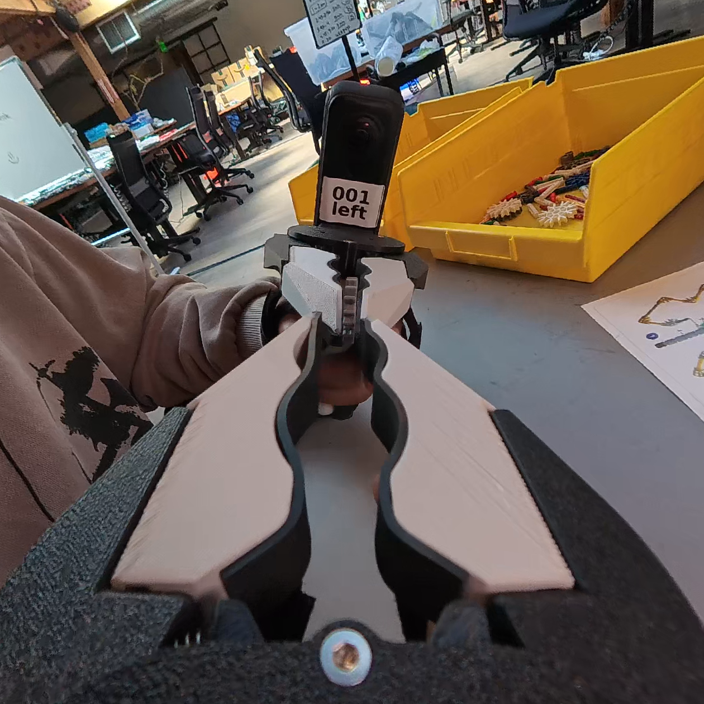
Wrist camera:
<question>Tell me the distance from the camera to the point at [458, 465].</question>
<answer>0.082 m from the camera.</answer>
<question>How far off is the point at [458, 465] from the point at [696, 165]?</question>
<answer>Estimated: 0.473 m.</answer>
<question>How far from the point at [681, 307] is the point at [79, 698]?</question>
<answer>That's roughly 0.383 m.</answer>
